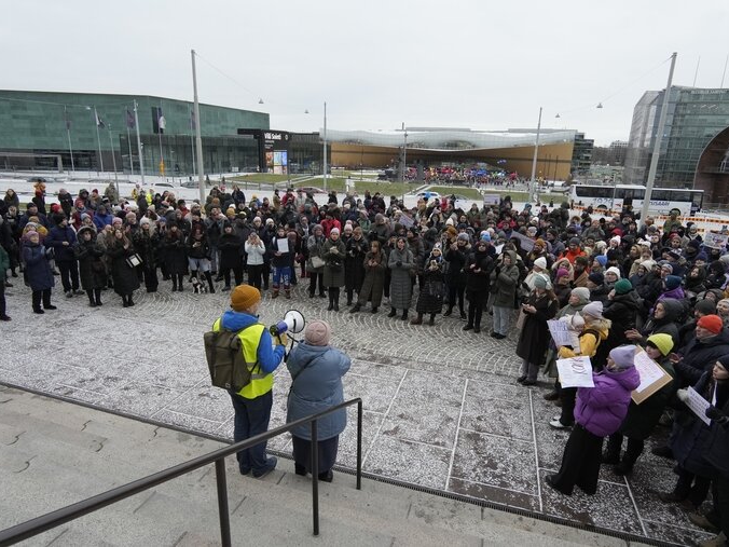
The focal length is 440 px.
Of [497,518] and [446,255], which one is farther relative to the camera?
[446,255]

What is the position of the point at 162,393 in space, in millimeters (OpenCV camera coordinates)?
(-2690, 1593, 5949)

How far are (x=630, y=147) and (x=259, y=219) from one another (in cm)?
7054

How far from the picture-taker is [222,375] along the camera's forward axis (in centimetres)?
381

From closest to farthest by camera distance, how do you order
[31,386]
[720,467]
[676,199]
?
[720,467]
[31,386]
[676,199]

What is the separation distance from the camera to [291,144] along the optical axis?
60.8 m

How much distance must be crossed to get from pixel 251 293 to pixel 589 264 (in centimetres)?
656

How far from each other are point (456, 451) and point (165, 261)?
27.7 feet

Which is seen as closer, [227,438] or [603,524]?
[603,524]

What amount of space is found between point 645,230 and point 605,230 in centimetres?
118

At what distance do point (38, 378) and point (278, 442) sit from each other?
3823 mm

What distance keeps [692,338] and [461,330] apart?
4282mm

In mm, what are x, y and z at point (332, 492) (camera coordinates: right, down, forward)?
(-290, 1997, 4062)

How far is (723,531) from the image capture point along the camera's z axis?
12.1 feet

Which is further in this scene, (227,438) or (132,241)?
(132,241)

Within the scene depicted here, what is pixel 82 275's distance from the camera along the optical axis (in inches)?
372

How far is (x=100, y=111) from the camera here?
65.8 metres

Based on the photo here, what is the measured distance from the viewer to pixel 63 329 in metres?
8.12

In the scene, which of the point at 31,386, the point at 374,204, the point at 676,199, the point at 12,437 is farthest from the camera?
the point at 676,199

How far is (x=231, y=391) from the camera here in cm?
390

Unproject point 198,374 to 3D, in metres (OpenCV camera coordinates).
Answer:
(-2.41, 1.48, 6.51)

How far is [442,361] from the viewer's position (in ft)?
23.9

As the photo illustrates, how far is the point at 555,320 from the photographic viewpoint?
5.31 metres
